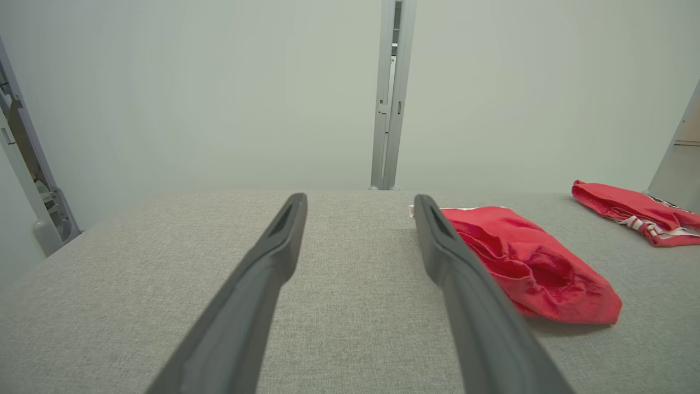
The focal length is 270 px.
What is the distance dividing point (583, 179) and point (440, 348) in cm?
97.8

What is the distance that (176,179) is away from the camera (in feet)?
2.692

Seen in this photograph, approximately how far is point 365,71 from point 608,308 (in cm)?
67.0

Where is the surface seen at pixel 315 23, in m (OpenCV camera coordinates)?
(-0.087, -0.409, 0.658)

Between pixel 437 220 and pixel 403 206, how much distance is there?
36.9cm

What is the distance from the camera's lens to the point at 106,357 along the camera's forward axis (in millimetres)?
214

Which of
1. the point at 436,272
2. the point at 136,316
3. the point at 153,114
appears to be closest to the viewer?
the point at 436,272

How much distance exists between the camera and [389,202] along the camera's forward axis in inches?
18.67

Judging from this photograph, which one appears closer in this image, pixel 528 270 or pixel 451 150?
pixel 528 270

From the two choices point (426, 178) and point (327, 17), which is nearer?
point (327, 17)

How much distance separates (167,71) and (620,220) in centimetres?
103.8

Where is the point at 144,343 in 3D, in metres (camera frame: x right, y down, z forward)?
(-0.184, 0.139, 0.227)

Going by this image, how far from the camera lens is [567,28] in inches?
26.98

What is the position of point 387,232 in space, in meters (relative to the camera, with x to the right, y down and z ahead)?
(0.052, 0.064, 0.377)

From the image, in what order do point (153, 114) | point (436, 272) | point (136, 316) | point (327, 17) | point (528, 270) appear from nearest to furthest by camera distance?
point (436, 272) < point (528, 270) < point (136, 316) < point (327, 17) < point (153, 114)

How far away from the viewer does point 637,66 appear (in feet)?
2.399

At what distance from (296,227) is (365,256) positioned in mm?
256

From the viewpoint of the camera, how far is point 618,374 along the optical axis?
214 millimetres

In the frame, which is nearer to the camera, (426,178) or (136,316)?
(136,316)

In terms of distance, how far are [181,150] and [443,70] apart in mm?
785

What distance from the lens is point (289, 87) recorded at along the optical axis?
0.721 meters

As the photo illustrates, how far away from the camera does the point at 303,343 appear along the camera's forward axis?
0.233 metres

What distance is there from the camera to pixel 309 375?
0.211 m
